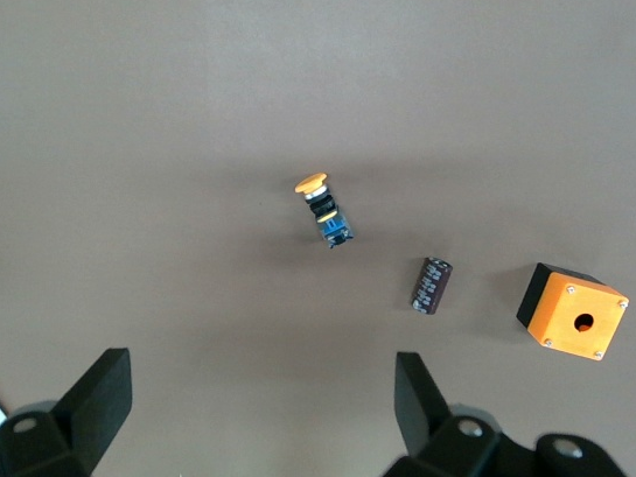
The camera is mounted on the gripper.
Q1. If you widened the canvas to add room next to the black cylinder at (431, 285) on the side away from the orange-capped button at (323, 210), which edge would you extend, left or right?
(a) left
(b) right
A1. b

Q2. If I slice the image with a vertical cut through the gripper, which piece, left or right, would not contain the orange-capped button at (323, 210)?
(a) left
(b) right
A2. a

